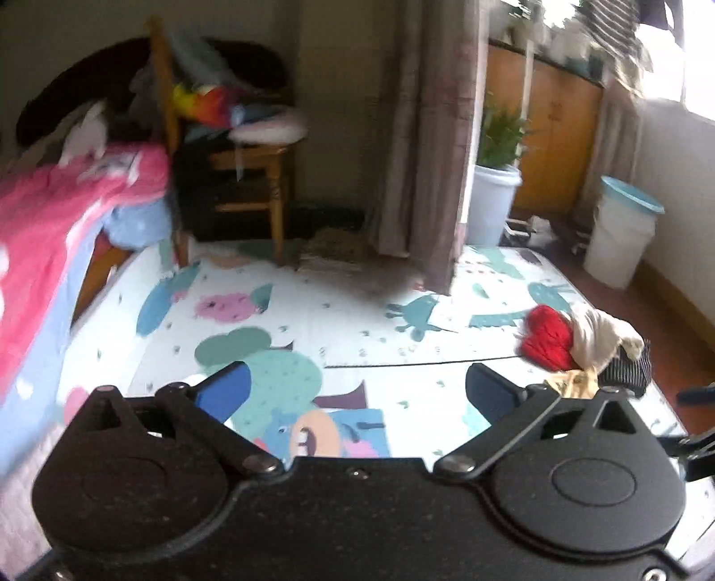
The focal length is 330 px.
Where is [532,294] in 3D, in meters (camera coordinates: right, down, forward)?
(0.669, 0.022, 1.170)

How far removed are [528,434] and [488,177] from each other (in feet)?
4.620

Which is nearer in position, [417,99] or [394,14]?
[417,99]

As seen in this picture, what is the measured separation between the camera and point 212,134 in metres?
0.942

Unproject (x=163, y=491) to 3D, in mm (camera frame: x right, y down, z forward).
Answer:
(-36, 38, 46)

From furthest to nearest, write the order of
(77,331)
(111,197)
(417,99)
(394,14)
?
(394,14) > (417,99) > (111,197) > (77,331)

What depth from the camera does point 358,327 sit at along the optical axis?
37.78 inches

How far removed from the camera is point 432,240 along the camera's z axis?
92.0 centimetres

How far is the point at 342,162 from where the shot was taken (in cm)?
144.2

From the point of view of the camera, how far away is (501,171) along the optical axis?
1.276 metres

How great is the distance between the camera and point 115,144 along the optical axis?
0.919 meters

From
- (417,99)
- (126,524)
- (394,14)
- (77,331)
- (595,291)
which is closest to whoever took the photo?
(126,524)

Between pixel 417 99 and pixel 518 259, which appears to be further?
pixel 518 259

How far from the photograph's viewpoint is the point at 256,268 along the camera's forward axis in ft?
3.946

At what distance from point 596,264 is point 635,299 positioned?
0.917 ft

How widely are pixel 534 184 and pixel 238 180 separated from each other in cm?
156.2

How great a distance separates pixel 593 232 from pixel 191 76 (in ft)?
6.277

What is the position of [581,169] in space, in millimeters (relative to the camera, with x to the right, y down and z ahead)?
(1353, -723, 1604)

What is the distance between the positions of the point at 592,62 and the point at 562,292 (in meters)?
1.367

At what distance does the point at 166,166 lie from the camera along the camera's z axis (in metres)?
0.944

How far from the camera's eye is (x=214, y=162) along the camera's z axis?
0.980 m

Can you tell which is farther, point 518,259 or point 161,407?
point 518,259

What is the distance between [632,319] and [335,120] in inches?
62.07
